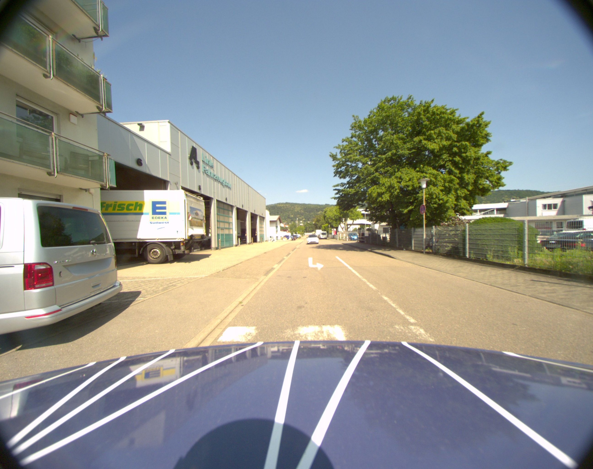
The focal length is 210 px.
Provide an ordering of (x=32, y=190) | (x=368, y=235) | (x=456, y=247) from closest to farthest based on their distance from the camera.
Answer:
(x=32, y=190), (x=456, y=247), (x=368, y=235)

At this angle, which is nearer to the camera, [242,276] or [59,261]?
[59,261]

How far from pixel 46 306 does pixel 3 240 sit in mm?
878

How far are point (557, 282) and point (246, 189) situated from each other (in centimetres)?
2832

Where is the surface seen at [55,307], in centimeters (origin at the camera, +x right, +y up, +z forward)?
(-315, -92, 271)

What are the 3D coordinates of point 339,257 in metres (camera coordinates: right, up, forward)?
(2.77, -1.38, 13.64)

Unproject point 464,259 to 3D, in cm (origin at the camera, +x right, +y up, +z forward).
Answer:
(808, -111, 1010)

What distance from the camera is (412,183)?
13.6 meters

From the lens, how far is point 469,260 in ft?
31.2

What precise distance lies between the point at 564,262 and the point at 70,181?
14.8 meters

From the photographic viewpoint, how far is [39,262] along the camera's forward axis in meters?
2.58

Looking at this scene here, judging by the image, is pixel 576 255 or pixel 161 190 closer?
pixel 576 255

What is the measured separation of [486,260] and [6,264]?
13032mm

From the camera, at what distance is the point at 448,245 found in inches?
445

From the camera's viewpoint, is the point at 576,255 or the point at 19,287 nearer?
the point at 19,287

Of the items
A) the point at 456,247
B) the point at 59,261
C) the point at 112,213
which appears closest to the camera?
the point at 59,261

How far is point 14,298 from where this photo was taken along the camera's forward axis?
2.38 metres

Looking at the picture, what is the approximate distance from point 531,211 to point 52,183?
7765 cm

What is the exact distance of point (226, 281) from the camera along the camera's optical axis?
7.35 metres

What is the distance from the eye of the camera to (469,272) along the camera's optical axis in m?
7.94

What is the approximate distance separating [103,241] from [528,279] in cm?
1095

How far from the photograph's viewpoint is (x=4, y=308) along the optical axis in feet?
7.67

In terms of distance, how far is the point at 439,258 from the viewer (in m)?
11.1
